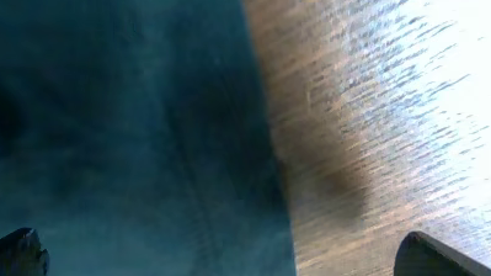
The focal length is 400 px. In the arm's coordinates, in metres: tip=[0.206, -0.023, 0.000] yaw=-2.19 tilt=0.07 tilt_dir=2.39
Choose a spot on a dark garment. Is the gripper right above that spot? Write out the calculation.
Dark garment: at (46, 101)
Going straight down, the gripper lands at: (219, 209)
Offset right in the picture ~ -0.040 m
Offset up in the picture ~ 0.032 m
Picture right, in the arm's axes = (cos(yaw), sin(yaw)) = (cos(-2.19), sin(-2.19)) = (-0.580, -0.814)
Picture up, in the arm's axes = (-sin(yaw), cos(yaw)) = (0.814, -0.580)
Move = offset right * picture right + offset up * picture up = -0.040 * (-0.580, -0.814) + 0.032 * (0.814, -0.580) = (0.049, 0.014) m
Target = tip + move = (0.206, -0.023) + (0.049, 0.014) = (0.255, -0.009) m
Distance to move = sqrt(0.049**2 + 0.014**2) = 0.051 m
Lined up (within 0.02 m)? 0.051 >= 0.02, so no
